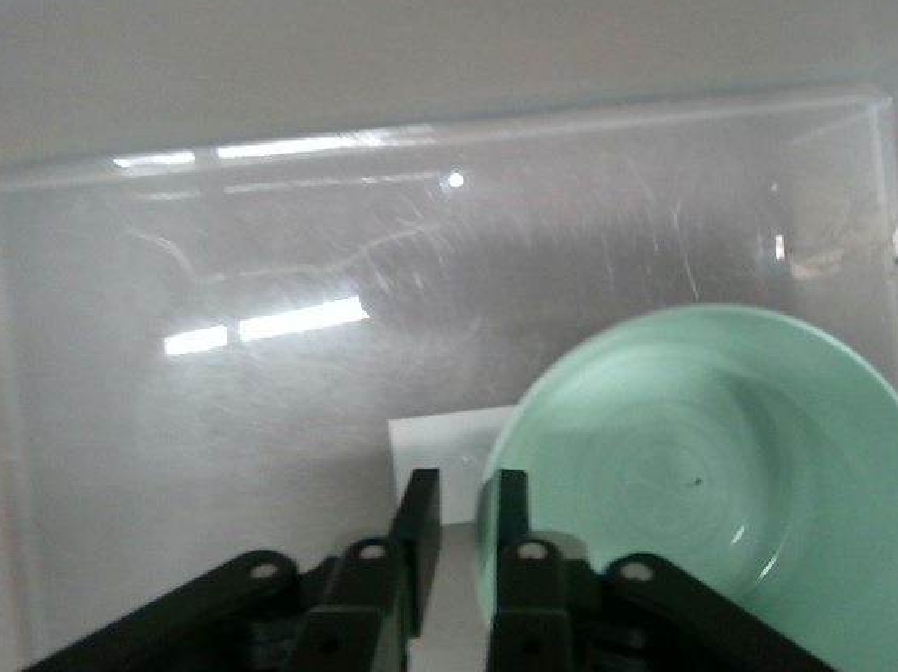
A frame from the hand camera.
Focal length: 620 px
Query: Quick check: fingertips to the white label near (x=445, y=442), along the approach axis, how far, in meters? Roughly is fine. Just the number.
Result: 0.03
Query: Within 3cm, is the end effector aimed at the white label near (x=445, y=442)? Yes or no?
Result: yes
